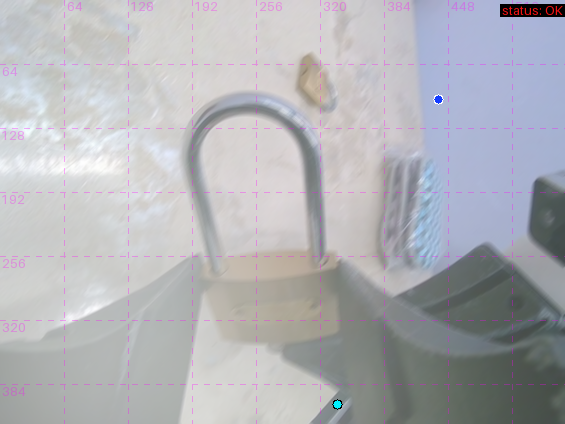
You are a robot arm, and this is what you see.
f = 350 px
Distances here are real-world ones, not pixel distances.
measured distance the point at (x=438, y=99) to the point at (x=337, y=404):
21.7 inches
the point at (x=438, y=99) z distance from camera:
25.1 inches
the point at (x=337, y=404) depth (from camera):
13.8 inches
